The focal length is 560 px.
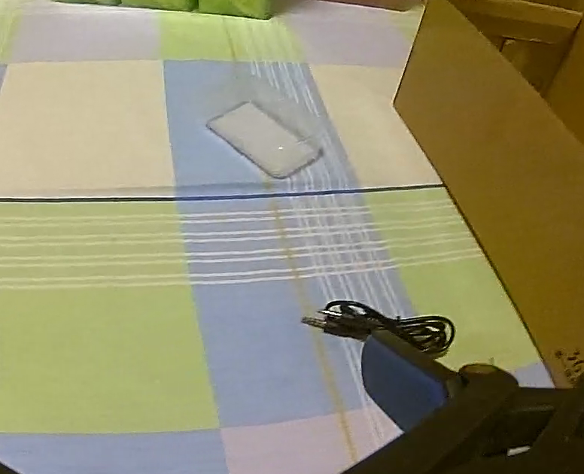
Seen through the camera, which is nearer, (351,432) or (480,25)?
(351,432)

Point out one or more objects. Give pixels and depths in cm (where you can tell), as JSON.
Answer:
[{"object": "small white pack", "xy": [265, 147], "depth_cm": 45.3}, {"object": "coiled black cable", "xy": [387, 325]}, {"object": "open cardboard box", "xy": [568, 203], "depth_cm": 33.9}]

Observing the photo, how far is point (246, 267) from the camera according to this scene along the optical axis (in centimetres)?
37.3

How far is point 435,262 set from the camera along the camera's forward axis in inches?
16.42

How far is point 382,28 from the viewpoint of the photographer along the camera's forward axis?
0.647m

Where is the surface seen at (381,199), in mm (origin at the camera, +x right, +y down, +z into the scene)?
(72, -30, 448)

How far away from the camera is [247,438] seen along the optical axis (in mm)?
295

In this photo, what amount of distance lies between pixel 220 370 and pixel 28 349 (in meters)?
0.111

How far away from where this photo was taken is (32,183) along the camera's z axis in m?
0.373

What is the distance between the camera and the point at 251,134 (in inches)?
18.08

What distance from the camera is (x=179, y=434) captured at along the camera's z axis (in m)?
0.287

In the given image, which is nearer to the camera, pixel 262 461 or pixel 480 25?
pixel 262 461

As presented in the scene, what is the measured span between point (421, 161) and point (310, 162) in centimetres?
10.8

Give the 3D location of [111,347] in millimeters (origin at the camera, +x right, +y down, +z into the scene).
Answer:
(-102, 64, 309)

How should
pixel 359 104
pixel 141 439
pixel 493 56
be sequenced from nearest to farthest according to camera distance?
pixel 141 439
pixel 493 56
pixel 359 104

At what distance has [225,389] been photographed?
1.021 ft

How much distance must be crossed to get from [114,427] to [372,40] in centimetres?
50.8
